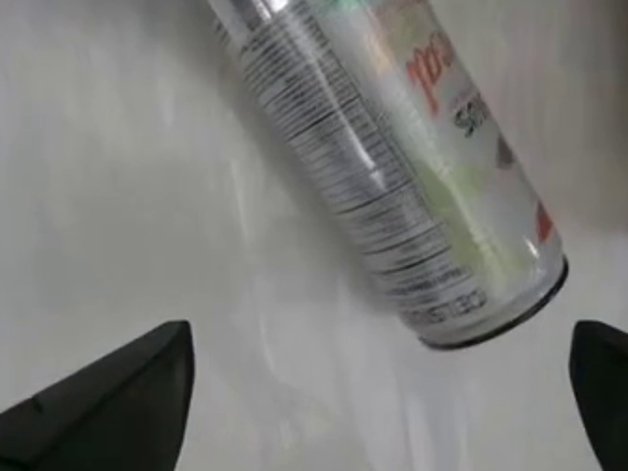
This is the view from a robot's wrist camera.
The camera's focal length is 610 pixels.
<question>Pixel x=165, y=71 nearer to the lens than pixel x=468, y=341?</question>
<answer>no</answer>
<question>Quick one: depth of pixel x=455, y=242 in millimetres? Just the number.</question>
<answer>157</answer>
<question>Does pixel x=172, y=442 appear closer to the camera than pixel x=221, y=4 in this picture?</question>
<answer>yes</answer>
<question>pixel x=356, y=262 further than 500 millimeters from cam</question>
<answer>no</answer>
<question>What's the camera depth reading for pixel x=572, y=320 in millimetres? Just the number.</question>
<answer>231</answer>
